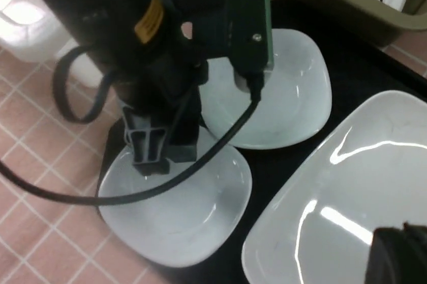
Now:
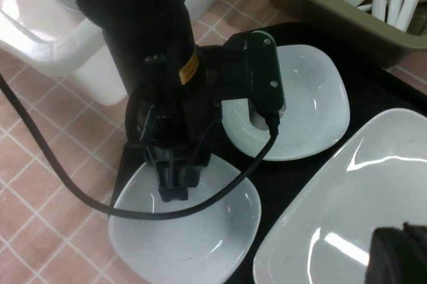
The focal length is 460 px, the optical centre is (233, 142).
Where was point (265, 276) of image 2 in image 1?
[254, 266]
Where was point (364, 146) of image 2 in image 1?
[356, 129]
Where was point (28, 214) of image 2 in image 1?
[13, 199]
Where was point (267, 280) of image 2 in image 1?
[256, 270]
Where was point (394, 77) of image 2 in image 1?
[389, 57]
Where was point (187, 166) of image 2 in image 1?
moved
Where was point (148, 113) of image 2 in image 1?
moved
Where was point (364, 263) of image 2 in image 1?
[355, 249]
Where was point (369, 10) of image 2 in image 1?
out of view
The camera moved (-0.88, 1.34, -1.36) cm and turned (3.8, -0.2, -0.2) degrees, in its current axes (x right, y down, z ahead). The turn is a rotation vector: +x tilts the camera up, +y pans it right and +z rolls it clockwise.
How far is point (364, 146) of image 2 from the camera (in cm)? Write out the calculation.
Match in image 1: (356, 129)
Lens distortion: small
With the camera's turn undone = (356, 129) rotated by (-3.8, 0.2, 0.2) degrees = (358, 160)
Disparity in y = 160 - 146 = 14 px
Pixels from centre = 160 - 142 = 18 px
Depth = (focal length · move down - pixels from centre · move ahead) / disparity = (460 · 1.34 - 18 · (-1.36)) / 14 = (616.4 - (-24.48)) / 14 = 640.88 / 14 = 45.8 cm
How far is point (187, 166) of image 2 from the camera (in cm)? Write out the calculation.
Match in image 1: it moved, so can't triangulate
Depth by eye ≈ 37.5 cm
